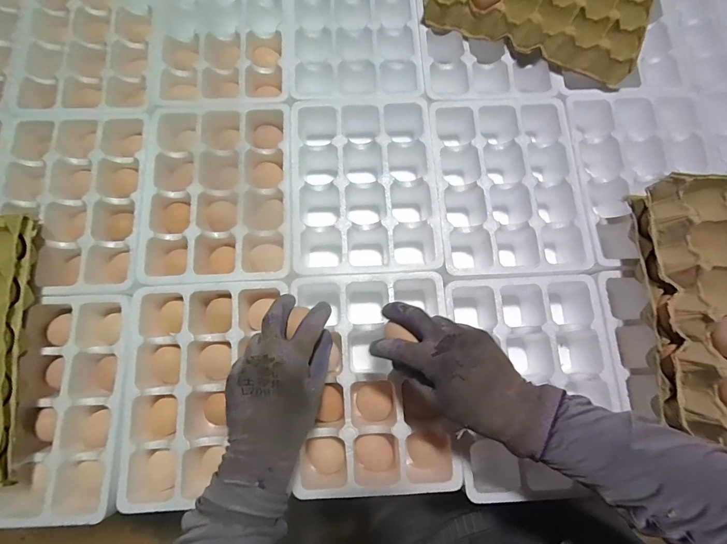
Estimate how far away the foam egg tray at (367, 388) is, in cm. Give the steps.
Edge pixels: (376, 274), (376, 494)
Real size ≈ 26.8 cm
Size in the image = 494 - 274 = 220 px
Focal length ≈ 370 px
Distance = focal length * real size / size in the image = 370 * 26.8 / 220 = 45.1 cm
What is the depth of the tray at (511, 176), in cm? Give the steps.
Edge pixels: (511, 98), (511, 273)
Real size ≈ 24.2 cm
Size in the image = 273 - 98 = 175 px
Distance = focal length * real size / size in the image = 370 * 24.2 / 175 = 51.2 cm
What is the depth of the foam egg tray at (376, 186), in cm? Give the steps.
Edge pixels: (370, 100), (370, 272)
Real size ≈ 23.8 cm
Size in the image = 272 - 100 = 172 px
Distance = focal length * real size / size in the image = 370 * 23.8 / 172 = 51.2 cm
